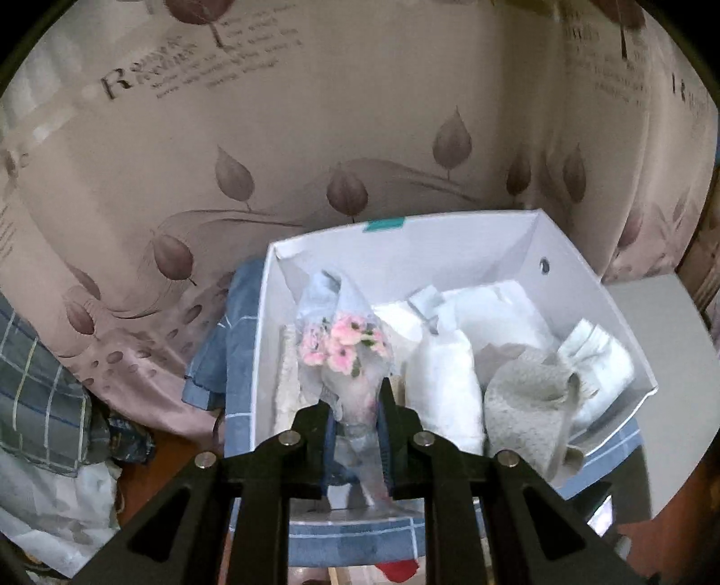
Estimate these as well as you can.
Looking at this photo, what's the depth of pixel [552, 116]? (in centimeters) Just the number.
23.4
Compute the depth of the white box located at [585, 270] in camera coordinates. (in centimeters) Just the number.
19.5
